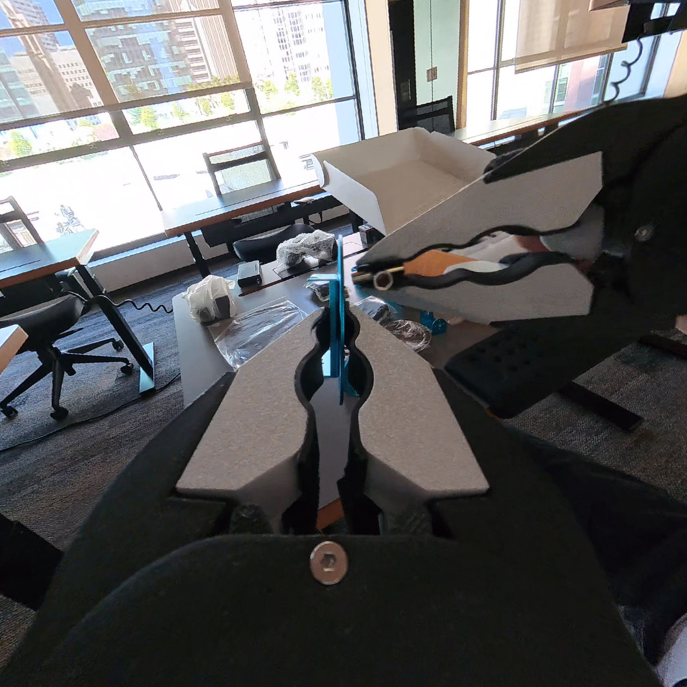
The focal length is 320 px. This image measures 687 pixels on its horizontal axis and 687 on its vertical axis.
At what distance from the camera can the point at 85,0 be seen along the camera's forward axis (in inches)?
94.23

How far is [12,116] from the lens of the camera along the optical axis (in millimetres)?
2479

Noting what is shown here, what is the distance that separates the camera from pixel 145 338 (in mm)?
2261

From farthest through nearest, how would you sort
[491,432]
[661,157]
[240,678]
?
[661,157] → [491,432] → [240,678]

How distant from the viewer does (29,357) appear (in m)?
2.32

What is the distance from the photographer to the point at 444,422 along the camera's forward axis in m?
0.08

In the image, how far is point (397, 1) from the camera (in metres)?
2.89

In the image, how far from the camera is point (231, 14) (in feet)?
9.22

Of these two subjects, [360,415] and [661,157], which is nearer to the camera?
[360,415]

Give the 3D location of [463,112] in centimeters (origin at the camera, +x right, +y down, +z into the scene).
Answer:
(134.1, -258.2, 357.7)

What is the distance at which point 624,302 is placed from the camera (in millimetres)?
137

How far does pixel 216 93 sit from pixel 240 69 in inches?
12.67

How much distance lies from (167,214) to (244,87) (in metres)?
2.26

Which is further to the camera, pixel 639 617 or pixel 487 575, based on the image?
pixel 639 617

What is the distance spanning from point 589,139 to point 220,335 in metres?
0.60

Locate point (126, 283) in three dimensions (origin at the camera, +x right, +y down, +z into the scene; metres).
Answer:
(-2.141, -0.592, 3.138)

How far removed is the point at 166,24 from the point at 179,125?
0.71m

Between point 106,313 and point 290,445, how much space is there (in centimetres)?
200.6

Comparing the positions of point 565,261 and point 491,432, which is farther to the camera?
point 565,261

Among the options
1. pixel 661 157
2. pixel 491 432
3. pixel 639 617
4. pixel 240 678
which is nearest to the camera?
pixel 240 678

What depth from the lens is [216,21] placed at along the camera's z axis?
2.79 metres

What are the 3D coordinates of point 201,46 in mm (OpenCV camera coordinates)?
(-1271, -2649, 2814)

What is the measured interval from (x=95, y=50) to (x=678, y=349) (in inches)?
167.85
